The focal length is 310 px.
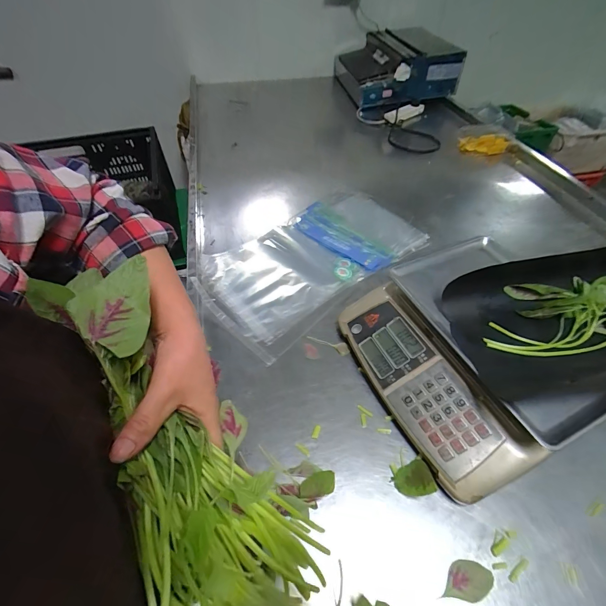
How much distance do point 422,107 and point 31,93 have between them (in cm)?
169.3

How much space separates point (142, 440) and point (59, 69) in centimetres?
174.5

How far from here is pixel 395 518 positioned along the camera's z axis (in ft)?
1.37

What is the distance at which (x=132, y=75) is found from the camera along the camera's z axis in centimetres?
123.6

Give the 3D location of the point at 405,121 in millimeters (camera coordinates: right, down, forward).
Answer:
(459, -811, 1406)

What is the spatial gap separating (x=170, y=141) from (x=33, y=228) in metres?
1.35

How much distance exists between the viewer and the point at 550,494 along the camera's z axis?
43.5cm

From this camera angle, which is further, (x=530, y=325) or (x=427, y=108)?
(x=427, y=108)

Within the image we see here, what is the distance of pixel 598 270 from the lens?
1.710 ft

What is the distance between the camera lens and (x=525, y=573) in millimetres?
382

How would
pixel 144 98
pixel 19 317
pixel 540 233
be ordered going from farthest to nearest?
1. pixel 144 98
2. pixel 540 233
3. pixel 19 317

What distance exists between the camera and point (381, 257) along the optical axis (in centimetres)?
74.6

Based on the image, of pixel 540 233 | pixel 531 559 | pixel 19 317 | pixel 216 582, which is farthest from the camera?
pixel 540 233

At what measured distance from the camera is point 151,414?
0.759ft

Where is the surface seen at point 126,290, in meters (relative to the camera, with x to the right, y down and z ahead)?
(-0.139, -0.010, 0.247)

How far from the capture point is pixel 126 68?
1.23m

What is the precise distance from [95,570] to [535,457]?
1.571 feet

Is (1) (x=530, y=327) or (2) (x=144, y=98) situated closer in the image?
(1) (x=530, y=327)

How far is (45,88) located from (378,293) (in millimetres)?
1702

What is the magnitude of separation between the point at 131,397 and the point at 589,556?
57.0 cm

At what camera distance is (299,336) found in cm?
60.4

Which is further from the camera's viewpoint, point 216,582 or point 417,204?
point 417,204

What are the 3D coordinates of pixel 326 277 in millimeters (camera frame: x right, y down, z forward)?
(52, -55, 689)
